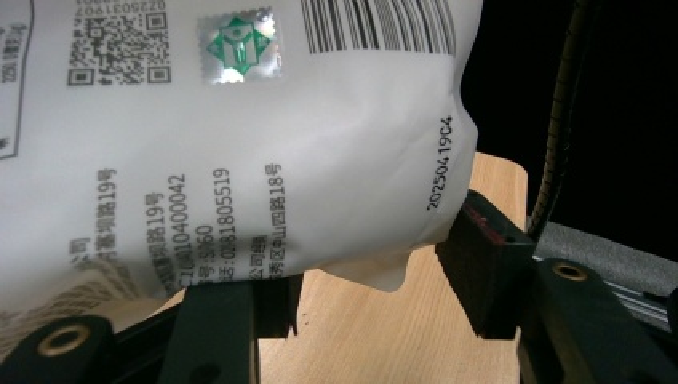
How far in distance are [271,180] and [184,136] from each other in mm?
17

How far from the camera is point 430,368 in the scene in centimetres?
18.5

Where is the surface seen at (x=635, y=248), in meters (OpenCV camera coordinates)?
(0.954, 0.182, 1.110)

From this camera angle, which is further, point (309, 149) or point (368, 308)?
point (368, 308)

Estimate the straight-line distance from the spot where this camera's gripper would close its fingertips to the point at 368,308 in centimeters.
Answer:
11.8

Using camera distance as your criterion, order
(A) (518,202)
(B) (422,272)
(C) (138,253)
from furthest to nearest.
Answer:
(A) (518,202), (B) (422,272), (C) (138,253)

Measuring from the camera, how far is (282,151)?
61 millimetres

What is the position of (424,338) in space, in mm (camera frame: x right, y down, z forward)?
(49, 84, 199)

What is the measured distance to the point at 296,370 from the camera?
17.9 centimetres

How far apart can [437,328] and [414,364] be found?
28 mm

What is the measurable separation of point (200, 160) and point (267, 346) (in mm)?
156

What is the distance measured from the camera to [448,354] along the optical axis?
19.2 centimetres

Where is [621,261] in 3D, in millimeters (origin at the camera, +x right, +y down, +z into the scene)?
(886, 218, 1083)

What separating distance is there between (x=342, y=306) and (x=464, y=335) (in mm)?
73

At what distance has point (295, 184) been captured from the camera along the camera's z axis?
0.062 metres

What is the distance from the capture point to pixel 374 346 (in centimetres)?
19.3

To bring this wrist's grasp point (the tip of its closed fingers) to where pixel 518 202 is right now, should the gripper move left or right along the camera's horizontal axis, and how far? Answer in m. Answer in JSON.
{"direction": "right", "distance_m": 0.156}

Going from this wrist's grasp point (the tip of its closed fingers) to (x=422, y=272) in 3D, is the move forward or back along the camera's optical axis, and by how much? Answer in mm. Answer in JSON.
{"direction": "forward", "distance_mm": 126}

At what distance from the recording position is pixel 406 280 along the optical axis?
0.233 metres

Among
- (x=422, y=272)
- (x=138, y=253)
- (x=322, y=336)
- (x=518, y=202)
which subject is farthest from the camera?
(x=518, y=202)

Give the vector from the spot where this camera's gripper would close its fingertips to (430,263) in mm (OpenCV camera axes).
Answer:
(56, 43, 134)

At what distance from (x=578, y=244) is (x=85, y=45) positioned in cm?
137.7

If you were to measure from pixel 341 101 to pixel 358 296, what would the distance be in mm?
177

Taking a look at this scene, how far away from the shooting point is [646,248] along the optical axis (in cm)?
109.4

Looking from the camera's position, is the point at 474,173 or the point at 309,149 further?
the point at 474,173

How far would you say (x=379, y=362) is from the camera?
0.185m

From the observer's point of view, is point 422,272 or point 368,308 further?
point 422,272
